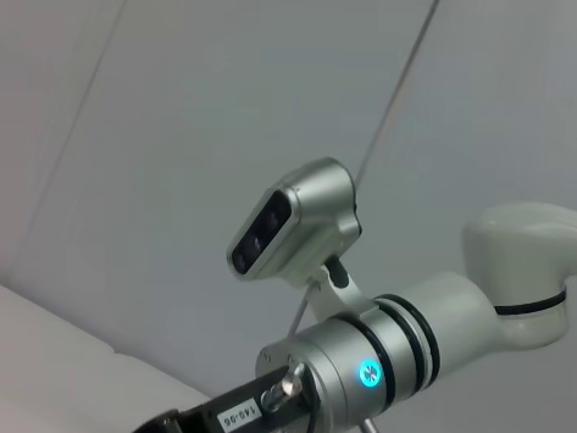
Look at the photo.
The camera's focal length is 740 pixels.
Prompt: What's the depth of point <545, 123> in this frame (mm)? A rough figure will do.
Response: 810

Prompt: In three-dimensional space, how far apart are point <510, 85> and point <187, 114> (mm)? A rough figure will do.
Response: 384

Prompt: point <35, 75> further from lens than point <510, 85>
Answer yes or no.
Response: Yes.

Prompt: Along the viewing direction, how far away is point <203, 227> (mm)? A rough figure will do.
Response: 911

